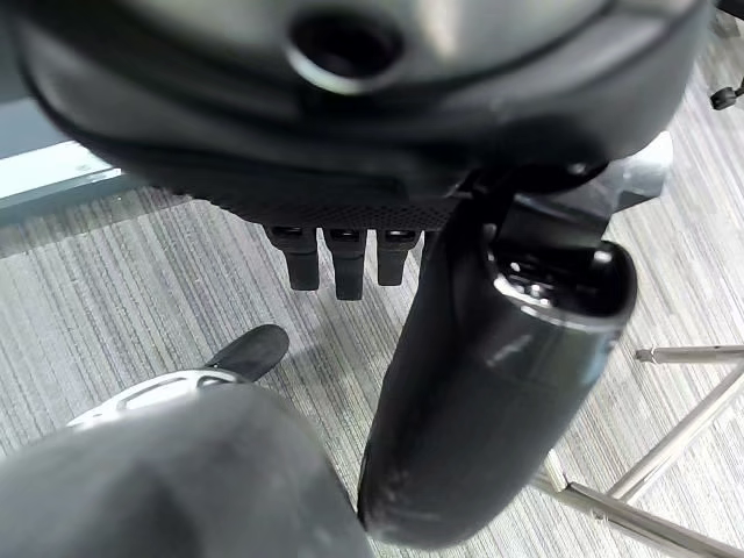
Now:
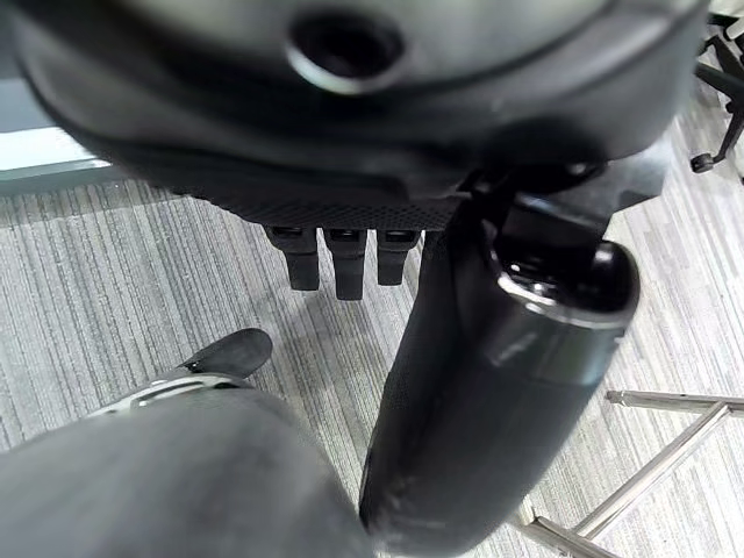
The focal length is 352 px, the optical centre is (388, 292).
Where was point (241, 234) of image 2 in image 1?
[244, 234]
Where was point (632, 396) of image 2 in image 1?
[663, 353]
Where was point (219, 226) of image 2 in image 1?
[222, 227]
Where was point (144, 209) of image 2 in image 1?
[148, 219]
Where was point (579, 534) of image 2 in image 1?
[614, 496]
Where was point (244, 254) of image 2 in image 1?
[250, 252]
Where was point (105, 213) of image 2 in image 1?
[111, 227]
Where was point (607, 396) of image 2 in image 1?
[636, 356]
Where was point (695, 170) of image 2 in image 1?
[716, 107]
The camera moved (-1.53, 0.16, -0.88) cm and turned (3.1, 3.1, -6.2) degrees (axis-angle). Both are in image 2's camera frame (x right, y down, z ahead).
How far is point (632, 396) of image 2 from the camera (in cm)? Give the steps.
Match in image 1: (663, 353)
Lens distortion: small
With the camera's turn undone = (663, 353) rotated by (-3.1, -3.1, 6.2) degrees = (628, 398)
Shift in x = 628 - 632 = -4 px, too small to triangulate
Depth: about 77.2 cm
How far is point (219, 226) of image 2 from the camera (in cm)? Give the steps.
Match in image 1: (222, 227)
Lens distortion: small
With the camera's turn undone = (222, 227) rotated by (-3.1, -3.1, 6.2) degrees = (207, 226)
Shift in x = 207 - 219 = -12 px
Pixels from centre = 207 - 388 = -181 px
Depth = (focal length * move right - pixels from centre * move ahead) / shift = (352 * (-1.53) - (-181) * (-0.88)) / (-12) = (-538.56 - 159.28) / (-12) = -697.84 / (-12) = 58.2 cm
